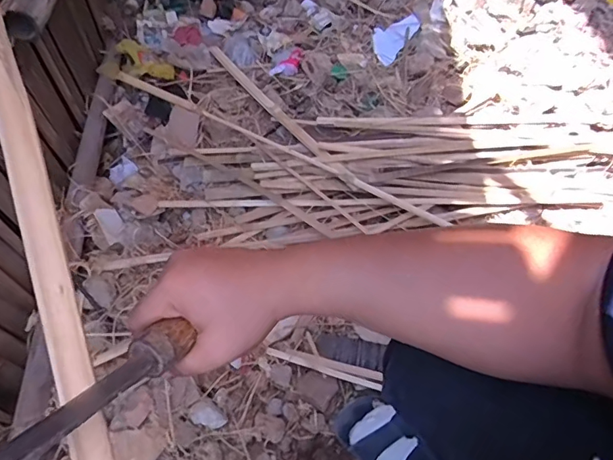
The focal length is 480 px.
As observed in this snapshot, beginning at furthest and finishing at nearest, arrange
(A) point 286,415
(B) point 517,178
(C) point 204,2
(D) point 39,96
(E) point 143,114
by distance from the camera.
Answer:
(C) point 204,2, (E) point 143,114, (B) point 517,178, (D) point 39,96, (A) point 286,415

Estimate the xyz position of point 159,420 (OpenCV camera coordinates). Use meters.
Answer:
(-0.207, 0.266, 0.673)

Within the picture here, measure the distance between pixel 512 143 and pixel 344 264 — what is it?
0.732 meters

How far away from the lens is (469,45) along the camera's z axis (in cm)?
114.6

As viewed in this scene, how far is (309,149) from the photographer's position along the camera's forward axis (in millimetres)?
923

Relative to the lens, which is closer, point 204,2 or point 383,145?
point 383,145

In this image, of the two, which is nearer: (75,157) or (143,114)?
(75,157)

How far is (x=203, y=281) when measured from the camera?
1.115ft

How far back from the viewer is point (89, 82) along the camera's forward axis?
3.375ft

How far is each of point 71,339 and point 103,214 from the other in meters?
0.580

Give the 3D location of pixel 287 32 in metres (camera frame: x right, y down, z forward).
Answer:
(-0.049, -0.485, 1.160)

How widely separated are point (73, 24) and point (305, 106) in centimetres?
52.2

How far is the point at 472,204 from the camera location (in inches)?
34.93

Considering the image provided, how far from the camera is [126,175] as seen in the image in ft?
3.138

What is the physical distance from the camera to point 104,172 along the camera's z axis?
3.189 feet

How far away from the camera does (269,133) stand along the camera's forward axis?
100.0cm

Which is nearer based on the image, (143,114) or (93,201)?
(93,201)

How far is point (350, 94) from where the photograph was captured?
1.055 m

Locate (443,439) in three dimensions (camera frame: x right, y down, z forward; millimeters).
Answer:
(113, 173, 409)

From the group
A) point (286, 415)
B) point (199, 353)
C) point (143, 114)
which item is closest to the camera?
point (199, 353)

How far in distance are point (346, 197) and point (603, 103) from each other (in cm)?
62.8

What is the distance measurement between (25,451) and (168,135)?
0.772 m

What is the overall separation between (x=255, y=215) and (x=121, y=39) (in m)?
0.585
